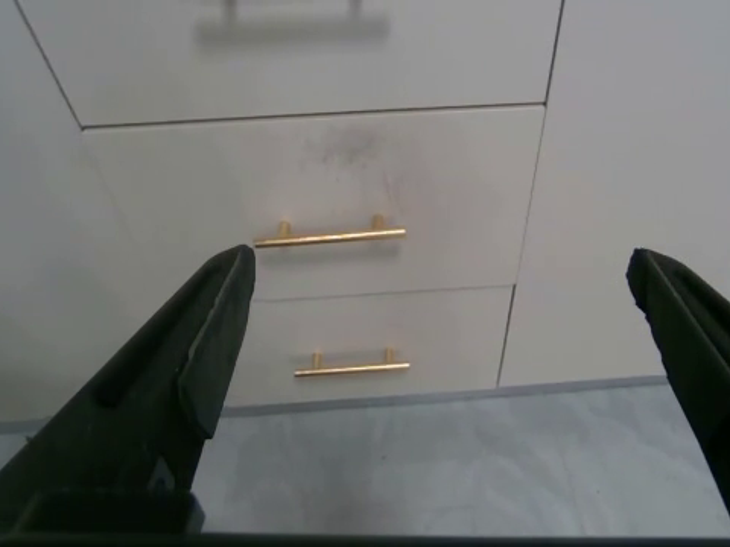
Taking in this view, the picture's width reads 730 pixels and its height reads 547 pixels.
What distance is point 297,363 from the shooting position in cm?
72.4

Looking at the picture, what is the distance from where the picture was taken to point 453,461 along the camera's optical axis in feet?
2.32

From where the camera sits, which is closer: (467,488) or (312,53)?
(312,53)

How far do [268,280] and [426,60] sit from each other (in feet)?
1.01

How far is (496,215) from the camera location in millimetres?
547

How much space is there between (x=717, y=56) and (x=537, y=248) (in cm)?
26.0

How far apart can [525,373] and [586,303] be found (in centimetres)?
17.2

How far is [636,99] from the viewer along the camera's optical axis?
454 mm

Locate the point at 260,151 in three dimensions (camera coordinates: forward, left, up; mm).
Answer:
(478, 97, 115)

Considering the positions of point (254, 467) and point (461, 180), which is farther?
point (254, 467)

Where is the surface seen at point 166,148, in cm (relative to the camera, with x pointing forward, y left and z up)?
(47.2, 18.0, 11.5)

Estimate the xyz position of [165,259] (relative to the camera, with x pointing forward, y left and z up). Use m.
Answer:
(0.569, 0.219, 0.016)

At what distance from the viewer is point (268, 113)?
17.82 inches

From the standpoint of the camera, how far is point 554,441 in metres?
0.71

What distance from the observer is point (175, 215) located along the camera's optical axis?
1.729 ft

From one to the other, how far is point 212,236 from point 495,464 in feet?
1.62

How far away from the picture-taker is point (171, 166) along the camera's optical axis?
0.49 m

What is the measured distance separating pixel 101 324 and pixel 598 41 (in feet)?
2.09

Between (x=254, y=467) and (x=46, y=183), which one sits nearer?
(x=46, y=183)

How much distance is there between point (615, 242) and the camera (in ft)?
1.93

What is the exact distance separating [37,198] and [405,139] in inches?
14.21
